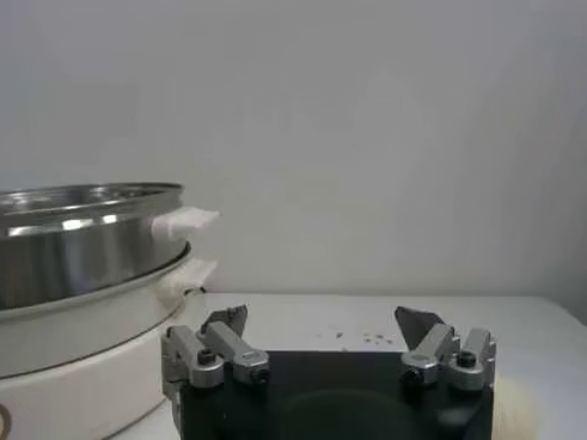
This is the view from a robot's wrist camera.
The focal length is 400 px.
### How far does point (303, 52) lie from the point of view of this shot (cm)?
64.9 cm

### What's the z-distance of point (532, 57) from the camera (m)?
0.594 m

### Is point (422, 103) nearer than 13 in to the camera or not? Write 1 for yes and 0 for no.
0

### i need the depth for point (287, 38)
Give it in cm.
64.9 cm

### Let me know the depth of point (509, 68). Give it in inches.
23.7 in

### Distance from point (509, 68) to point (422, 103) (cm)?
13.8 cm

